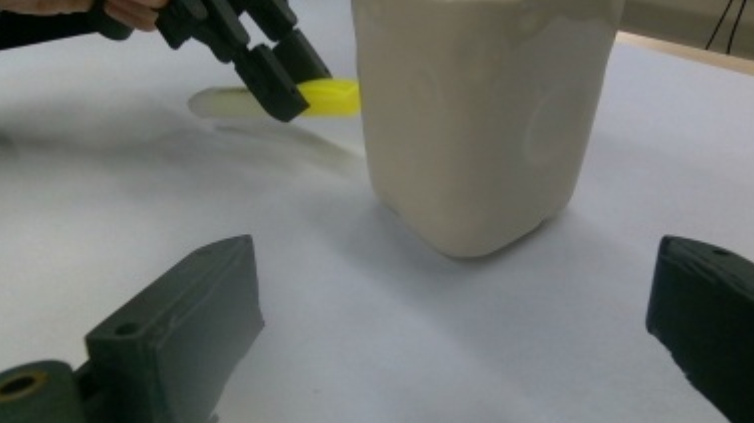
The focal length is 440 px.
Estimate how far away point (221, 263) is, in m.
0.078
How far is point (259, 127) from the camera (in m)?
0.292
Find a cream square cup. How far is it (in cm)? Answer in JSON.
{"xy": [482, 55], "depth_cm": 12.7}
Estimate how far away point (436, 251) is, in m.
0.196
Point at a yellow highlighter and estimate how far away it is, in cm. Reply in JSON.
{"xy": [331, 95], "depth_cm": 23.4}
